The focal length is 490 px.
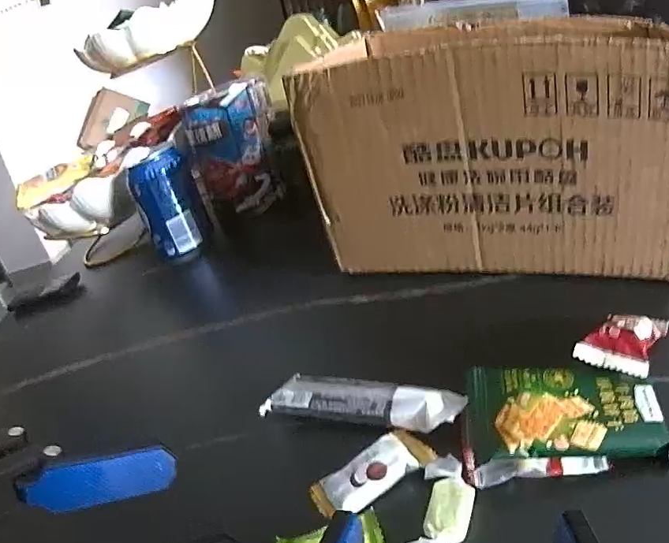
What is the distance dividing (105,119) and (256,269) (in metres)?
2.239

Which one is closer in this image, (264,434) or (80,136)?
(264,434)

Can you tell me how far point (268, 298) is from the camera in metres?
0.364

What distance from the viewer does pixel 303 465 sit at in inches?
8.76

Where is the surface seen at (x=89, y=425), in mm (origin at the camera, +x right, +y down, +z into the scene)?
(-184, 96, 312)

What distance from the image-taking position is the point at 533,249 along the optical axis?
0.281 m

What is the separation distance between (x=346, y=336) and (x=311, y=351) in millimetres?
24

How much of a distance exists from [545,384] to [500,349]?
55mm

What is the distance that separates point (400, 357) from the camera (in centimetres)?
26.6

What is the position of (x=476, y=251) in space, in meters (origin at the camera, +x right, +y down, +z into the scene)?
(0.088, -0.014, 0.299)

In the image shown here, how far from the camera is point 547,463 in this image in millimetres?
173

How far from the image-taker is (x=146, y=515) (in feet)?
0.742

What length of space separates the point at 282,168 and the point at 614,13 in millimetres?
1414

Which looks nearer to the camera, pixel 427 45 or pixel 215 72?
pixel 427 45

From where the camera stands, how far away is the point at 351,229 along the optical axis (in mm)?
326

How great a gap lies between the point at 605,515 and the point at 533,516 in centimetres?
3.0

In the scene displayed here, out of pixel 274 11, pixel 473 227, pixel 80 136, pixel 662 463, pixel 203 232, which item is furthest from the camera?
pixel 274 11

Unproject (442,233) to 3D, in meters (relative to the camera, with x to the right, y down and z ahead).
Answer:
(0.067, -0.025, 0.302)

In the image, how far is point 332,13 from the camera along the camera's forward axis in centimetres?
170.6

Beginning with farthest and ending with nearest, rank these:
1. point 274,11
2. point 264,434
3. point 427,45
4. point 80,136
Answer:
point 274,11 > point 80,136 > point 427,45 > point 264,434

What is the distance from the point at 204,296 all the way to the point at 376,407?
0.745 feet

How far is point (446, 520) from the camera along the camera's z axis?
164 mm

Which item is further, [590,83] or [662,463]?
[590,83]
